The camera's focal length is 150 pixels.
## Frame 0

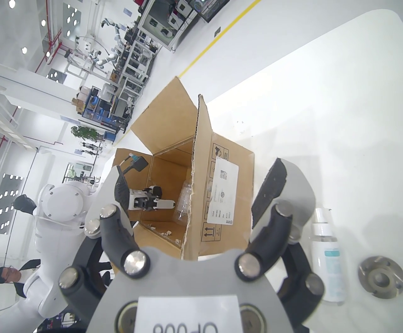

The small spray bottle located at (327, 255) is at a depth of 0.229m.
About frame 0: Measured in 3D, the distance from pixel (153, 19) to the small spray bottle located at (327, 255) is 4.183m.
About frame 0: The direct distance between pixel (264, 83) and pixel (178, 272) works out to 0.499m.
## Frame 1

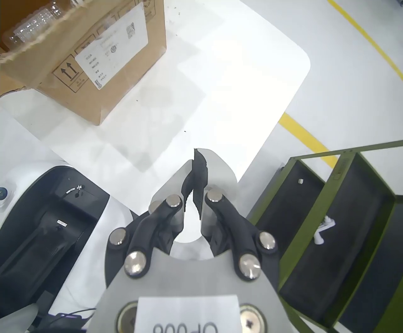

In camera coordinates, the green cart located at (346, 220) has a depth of 0.597m.
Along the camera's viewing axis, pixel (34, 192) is 0.545m out.
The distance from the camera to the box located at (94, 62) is 0.208m.
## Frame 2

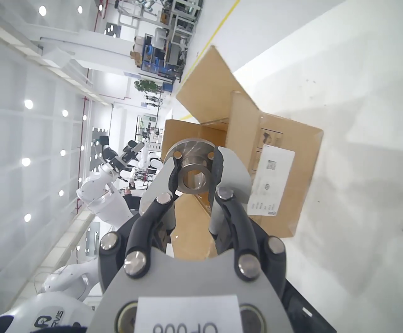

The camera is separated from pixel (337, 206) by 0.243m.
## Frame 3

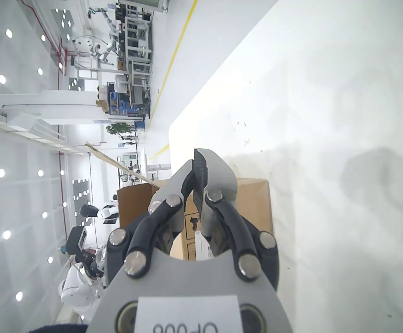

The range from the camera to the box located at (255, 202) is 0.232m.
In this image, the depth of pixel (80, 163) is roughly 7.196m.
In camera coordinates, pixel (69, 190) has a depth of 6.869m.
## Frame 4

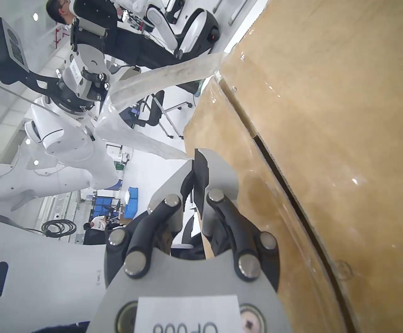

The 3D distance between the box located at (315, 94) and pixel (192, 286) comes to 0.127m.
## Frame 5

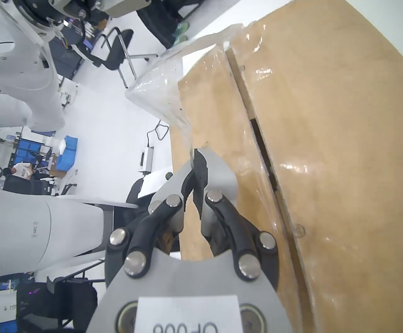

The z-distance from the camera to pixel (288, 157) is 0.120m.
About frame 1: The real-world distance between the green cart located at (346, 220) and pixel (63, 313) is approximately 1.192m.
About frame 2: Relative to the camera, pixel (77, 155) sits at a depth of 7.234m.
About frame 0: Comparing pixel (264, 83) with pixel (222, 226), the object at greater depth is pixel (264, 83).
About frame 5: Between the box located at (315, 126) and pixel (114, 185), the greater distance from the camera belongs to pixel (114, 185).
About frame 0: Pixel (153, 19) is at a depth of 2.909m.
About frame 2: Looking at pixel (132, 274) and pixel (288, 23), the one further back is pixel (288, 23).
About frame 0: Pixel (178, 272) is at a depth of 0.057m.
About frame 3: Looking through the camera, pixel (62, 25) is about 4.782m away.
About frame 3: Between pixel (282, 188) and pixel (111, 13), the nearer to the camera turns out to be pixel (282, 188).
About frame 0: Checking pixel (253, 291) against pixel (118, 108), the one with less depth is pixel (253, 291).
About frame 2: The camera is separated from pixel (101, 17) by 5.475m.
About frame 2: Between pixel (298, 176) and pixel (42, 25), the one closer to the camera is pixel (298, 176).
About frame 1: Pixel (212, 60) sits 0.363m from the camera.
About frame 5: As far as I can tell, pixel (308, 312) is 0.091m from the camera.
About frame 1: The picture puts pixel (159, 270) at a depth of 0.057m.
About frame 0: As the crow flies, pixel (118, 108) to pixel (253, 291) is 6.207m.
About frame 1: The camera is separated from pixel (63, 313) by 0.484m.
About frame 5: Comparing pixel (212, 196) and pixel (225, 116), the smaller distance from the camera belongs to pixel (212, 196).
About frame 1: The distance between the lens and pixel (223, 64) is 0.366m.
